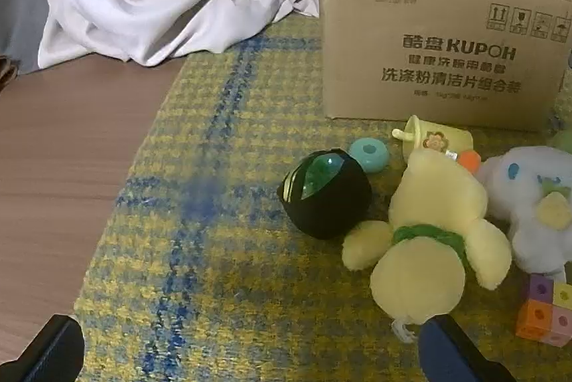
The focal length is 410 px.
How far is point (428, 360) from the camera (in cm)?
9.8
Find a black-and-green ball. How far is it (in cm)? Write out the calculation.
Position in the image: (326, 193)
Opposite edges: (293, 223), (360, 166)
Span in the image = sqrt((360 - 293)**2 + (223 - 166)**2) = 88 px
Actual span ~ 5.9 cm
Depth = focal length * actual span / span in the image = 410 * 5.9 / 88 = 27.5 cm
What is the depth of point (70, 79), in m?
0.538
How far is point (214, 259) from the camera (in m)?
0.297
